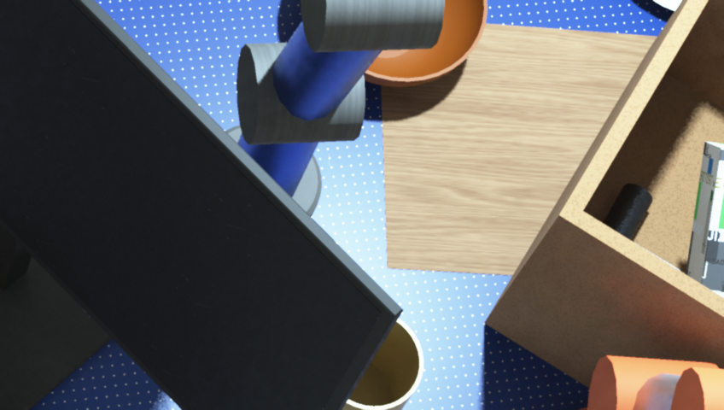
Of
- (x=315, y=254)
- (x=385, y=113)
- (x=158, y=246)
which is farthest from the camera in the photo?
(x=385, y=113)

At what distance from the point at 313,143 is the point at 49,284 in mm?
239

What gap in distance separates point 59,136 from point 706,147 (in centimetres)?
57.1

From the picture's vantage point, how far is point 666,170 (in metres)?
2.422

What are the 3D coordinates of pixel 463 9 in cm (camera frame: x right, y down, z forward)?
(8.4, -16.1, 241.3)

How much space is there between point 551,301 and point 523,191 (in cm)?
16.5

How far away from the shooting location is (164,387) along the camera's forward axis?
210.2cm

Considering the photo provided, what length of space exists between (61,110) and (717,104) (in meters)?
0.733

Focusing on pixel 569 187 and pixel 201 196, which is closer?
pixel 201 196

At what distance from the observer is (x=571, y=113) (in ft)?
7.966

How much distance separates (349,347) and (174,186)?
6.11 inches

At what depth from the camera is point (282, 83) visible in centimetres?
210.5

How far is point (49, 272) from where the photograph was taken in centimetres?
212.2

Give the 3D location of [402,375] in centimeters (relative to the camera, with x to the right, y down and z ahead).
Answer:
(3.1, 13.2, 225.6)

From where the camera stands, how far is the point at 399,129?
238.7 cm

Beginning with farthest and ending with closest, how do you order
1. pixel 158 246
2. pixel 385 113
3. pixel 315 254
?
pixel 385 113 > pixel 158 246 > pixel 315 254

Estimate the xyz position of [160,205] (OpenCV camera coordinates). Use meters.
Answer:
(-0.131, 0.000, 1.899)

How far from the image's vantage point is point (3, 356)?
2.226 meters

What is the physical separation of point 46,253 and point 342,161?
0.346m

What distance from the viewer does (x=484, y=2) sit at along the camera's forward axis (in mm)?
2387

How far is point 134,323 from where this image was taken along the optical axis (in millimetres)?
2063

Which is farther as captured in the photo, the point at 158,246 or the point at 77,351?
the point at 77,351
